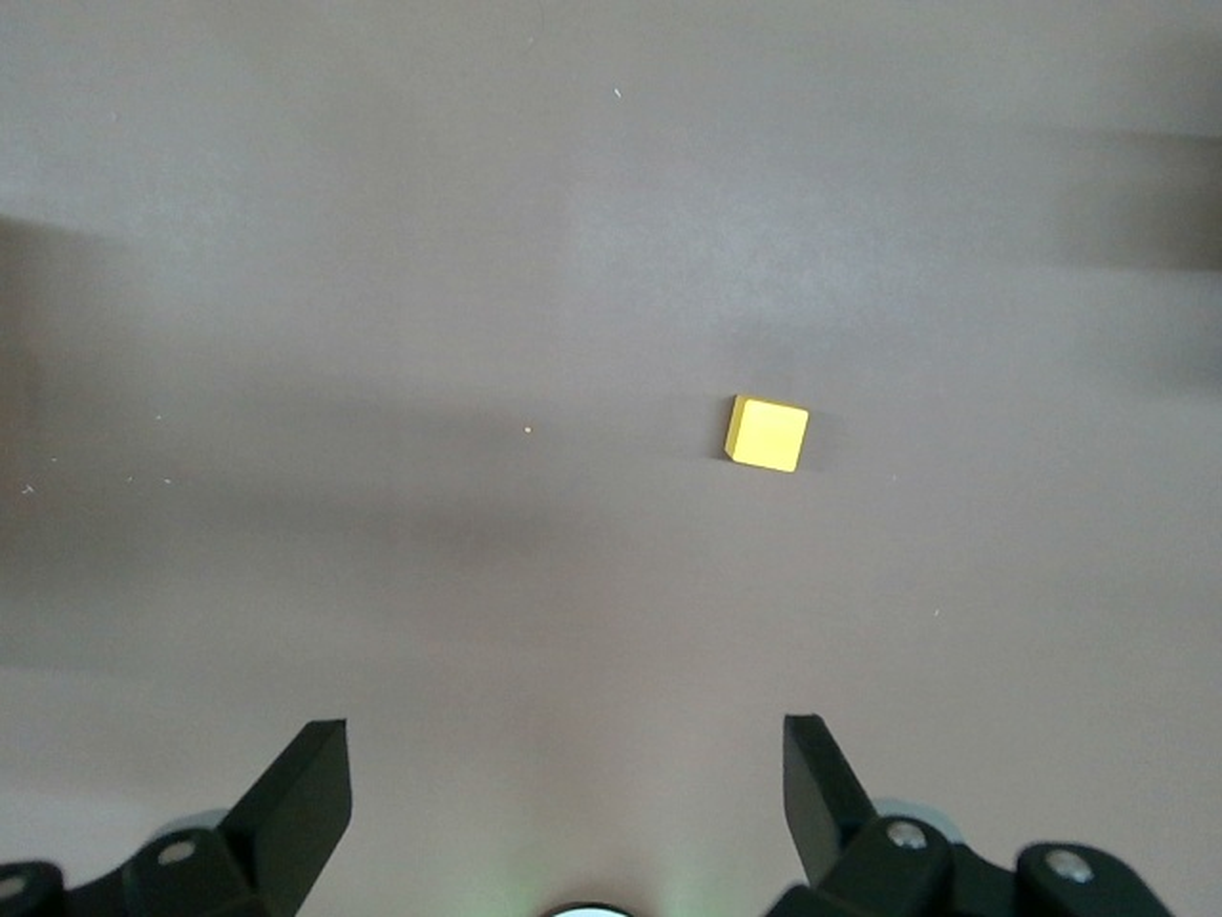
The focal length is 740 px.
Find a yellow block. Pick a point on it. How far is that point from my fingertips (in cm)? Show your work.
Where the fingertips would meet: pixel (567, 730), depth ≈ 16.4 cm
Yellow block: pixel (766, 428), depth ≈ 56.9 cm
Ahead = object depth - fingertip depth = 56.9 - 16.4 = 40.5 cm
Right of the fingertips ≈ 12.7 cm
Down from the fingertips ≈ -8.5 cm
Total distance = √(ahead² + right² + down²) = √(40.5² + 12.7² + (-8.5)²) = 43.3 cm
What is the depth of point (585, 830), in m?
0.695
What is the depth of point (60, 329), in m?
0.608
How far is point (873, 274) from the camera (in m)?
0.593
